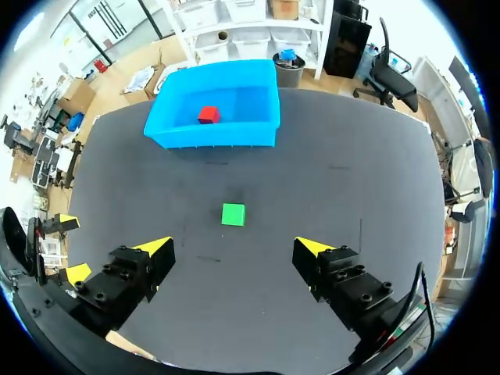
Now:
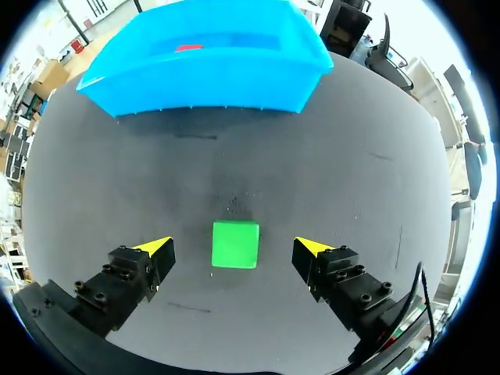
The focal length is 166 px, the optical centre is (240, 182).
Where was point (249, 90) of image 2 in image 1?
[242, 138]
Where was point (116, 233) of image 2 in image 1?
[169, 214]
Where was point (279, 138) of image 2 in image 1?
[259, 163]
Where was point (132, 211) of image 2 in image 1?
[181, 201]
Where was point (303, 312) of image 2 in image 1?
[275, 265]
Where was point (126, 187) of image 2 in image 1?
[177, 189]
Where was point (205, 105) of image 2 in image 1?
[220, 145]
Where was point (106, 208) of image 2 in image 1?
[163, 201]
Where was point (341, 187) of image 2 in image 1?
[297, 188]
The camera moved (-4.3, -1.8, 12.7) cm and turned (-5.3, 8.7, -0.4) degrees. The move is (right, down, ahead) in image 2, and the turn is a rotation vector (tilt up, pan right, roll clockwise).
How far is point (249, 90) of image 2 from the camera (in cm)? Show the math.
Same point in image 1: (242, 138)
Lens distortion: too large to triangulate
Estimated depth ≈ 12.1 cm
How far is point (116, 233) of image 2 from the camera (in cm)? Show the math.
Same point in image 1: (169, 214)
Lens distortion: too large to triangulate
Estimated depth ≈ 12.1 cm
